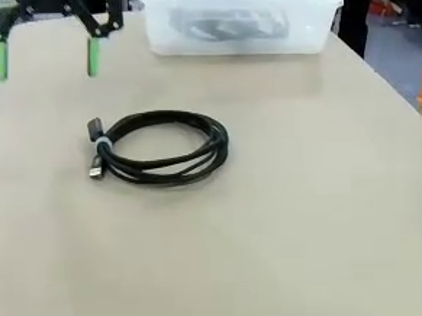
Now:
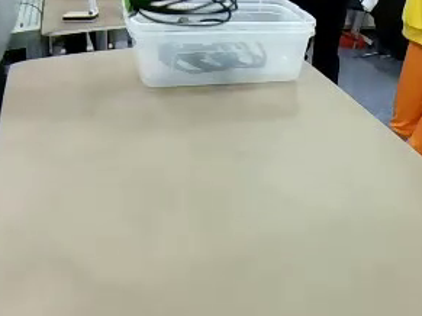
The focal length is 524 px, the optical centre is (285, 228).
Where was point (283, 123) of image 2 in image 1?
[304, 102]
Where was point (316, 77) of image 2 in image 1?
[343, 50]
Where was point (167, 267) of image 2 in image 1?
[161, 272]
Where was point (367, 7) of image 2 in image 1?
out of view
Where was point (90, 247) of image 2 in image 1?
[77, 243]
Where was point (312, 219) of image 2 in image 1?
[330, 219]
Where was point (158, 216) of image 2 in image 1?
[156, 208]
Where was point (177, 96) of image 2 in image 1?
[189, 66]
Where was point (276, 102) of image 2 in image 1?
[297, 76]
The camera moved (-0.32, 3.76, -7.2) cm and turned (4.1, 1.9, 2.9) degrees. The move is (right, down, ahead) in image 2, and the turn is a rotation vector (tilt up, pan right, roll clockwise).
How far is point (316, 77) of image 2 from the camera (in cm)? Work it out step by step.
Same point in image 1: (343, 50)
Lens distortion: too large to triangulate
Depth ≈ 97.9 cm
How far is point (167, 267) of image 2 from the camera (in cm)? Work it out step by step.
Same point in image 1: (161, 272)
Lens distortion: small
Corrected for the turn = (161, 272) rotated by (-4.1, -1.9, -2.9) degrees = (145, 317)
Parallax in y = 317 - 267 = 50 px
Pixels from centre = 317 - 228 = 89 px
Depth = (focal length · move down - pixels from centre · move ahead) / parallax = (524 · 3.76 - 89 · (-7.2)) / 50 = (1970.24 - (-640.8)) / 50 = 2611.04 / 50 = 52.2 cm
